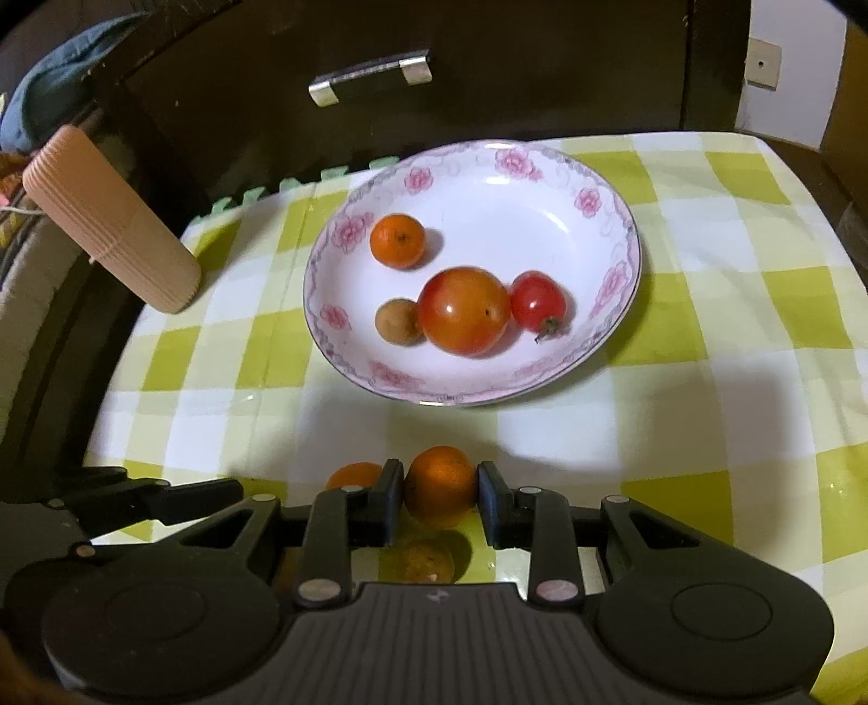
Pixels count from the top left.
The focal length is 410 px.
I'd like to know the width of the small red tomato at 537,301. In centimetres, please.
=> 2.7
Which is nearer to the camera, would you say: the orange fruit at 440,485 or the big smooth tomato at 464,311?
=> orange fruit
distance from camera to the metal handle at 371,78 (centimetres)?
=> 22.4
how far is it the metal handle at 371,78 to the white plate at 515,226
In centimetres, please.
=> 15.0
